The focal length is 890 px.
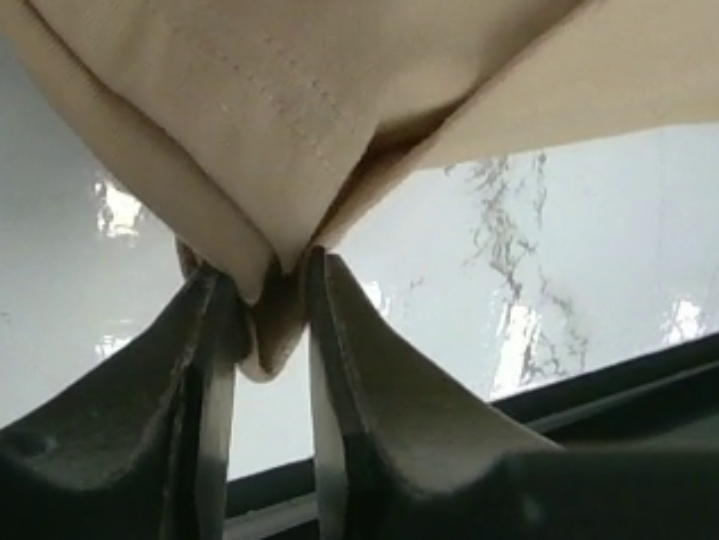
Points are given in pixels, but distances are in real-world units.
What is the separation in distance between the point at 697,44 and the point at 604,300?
0.08 m

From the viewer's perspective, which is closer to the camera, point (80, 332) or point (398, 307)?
point (80, 332)

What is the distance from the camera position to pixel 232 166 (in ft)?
0.48

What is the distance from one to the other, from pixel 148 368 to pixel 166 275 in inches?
3.40

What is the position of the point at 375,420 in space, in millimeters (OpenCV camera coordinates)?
(1, 14, 84)

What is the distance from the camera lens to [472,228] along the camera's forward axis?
22.1 cm

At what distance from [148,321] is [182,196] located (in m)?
0.05

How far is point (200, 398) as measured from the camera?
104 mm

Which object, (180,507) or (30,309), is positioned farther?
(30,309)

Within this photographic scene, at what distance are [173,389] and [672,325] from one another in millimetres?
231

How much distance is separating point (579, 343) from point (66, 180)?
16.5 cm

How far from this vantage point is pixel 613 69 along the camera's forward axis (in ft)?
0.68

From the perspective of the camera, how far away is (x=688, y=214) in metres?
0.27

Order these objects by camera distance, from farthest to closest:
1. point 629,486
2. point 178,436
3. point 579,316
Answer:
point 579,316, point 178,436, point 629,486

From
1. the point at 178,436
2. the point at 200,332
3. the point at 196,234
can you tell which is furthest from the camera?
the point at 196,234

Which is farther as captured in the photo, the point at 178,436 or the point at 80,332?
the point at 80,332

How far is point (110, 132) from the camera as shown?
14.7cm

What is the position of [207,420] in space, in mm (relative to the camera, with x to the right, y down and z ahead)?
(-20, 19, 115)

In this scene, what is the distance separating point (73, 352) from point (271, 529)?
8.9 centimetres

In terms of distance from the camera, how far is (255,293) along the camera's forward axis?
0.14 m

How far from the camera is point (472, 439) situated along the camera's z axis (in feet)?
0.26

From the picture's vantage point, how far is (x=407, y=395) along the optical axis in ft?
0.30

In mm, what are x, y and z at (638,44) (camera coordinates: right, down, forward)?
(64, -52, 207)
